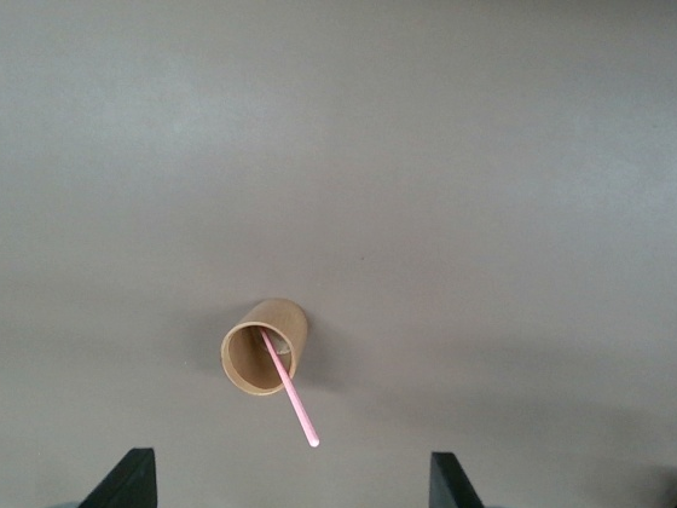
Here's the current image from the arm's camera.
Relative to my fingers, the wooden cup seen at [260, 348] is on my left.
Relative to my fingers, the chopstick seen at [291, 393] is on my left.
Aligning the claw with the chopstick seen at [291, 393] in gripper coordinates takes 23 mm left and 77 mm down.
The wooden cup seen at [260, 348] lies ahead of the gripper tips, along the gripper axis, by 416 mm.
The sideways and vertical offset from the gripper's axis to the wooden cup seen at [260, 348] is 69 mm left and 59 mm down.
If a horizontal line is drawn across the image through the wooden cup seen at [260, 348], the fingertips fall below it.
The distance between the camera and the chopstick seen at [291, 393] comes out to 469 mm.
